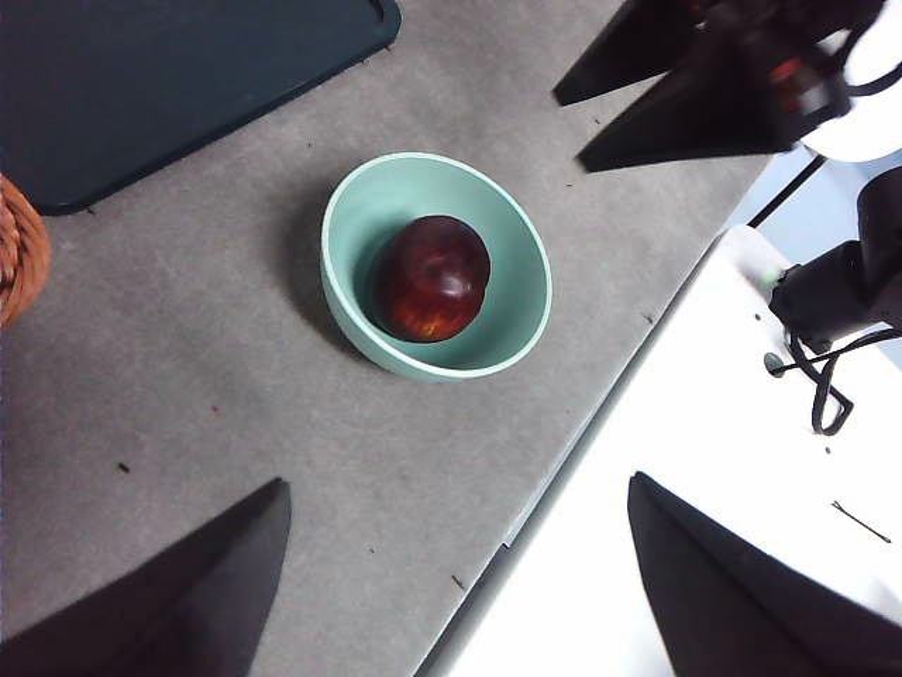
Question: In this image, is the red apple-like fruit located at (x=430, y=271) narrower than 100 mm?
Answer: yes

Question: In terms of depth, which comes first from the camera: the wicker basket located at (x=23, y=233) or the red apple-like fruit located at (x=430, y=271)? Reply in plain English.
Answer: The wicker basket is in front.

